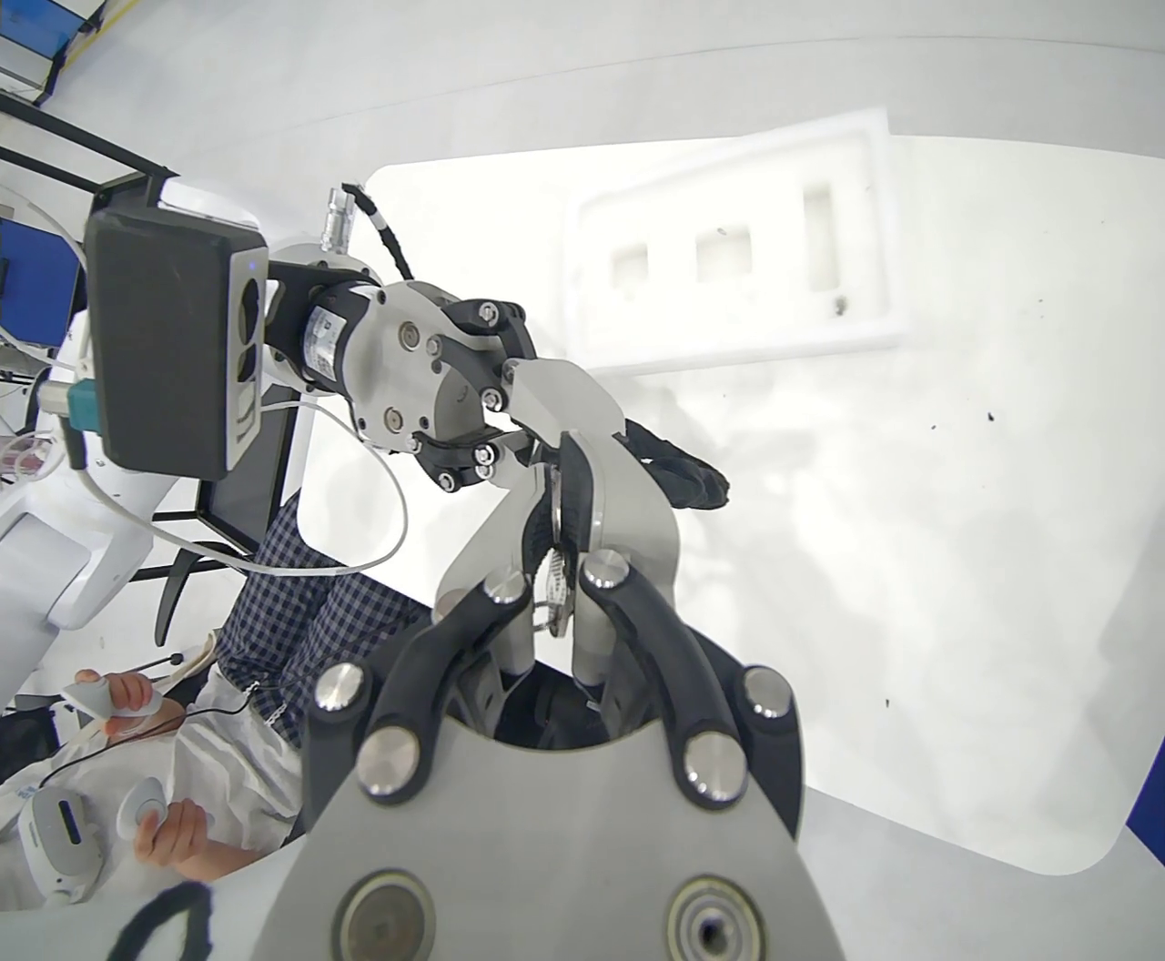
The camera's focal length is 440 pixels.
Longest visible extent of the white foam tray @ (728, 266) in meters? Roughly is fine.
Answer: 0.31 m
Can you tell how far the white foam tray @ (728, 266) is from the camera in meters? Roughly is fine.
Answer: 0.41 m
